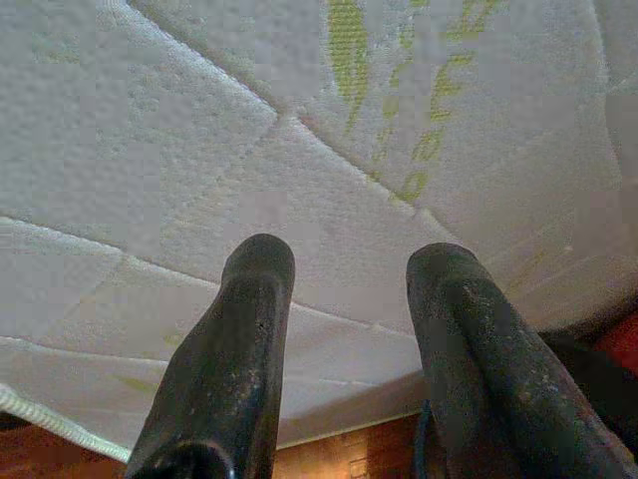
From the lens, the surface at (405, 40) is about 0.139 meters away.
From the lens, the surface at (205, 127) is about 0.147 meters away.
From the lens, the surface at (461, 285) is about 0.075 meters away.
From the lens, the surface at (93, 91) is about 0.128 meters away.
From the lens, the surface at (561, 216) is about 0.264 meters away.
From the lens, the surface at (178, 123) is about 0.143 meters away.
